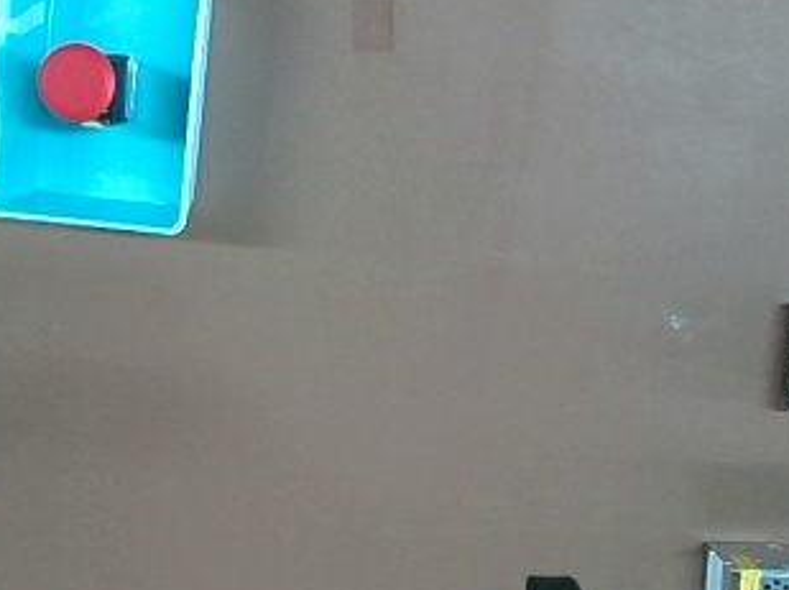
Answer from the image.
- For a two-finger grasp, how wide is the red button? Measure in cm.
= 3.8
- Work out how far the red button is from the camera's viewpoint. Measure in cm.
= 49.3
